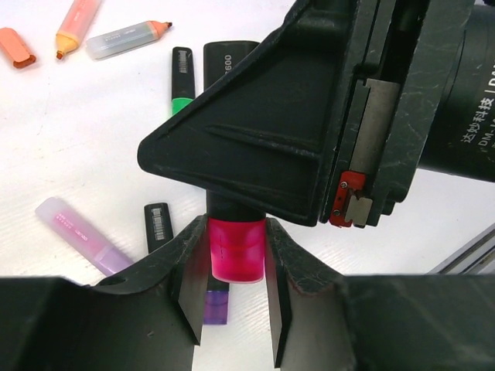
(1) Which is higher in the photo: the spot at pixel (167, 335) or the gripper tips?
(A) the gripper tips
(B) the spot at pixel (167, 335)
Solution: (A)
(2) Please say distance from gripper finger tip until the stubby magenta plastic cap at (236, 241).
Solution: 1.8 cm
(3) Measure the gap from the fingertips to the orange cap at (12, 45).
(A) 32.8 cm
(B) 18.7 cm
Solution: (A)
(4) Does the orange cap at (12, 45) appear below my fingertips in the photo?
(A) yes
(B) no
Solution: (B)
